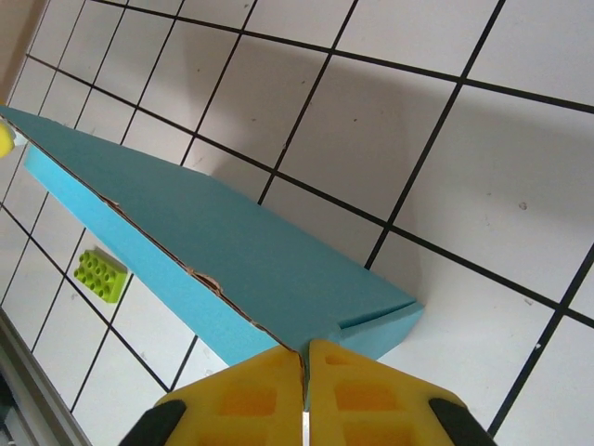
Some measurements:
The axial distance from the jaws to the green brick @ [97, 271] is 229 mm.
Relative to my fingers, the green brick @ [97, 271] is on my left.
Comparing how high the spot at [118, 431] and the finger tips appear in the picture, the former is lower.
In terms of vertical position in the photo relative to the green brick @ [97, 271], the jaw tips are further down.
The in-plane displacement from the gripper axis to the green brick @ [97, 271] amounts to 196 mm left and 125 mm down.
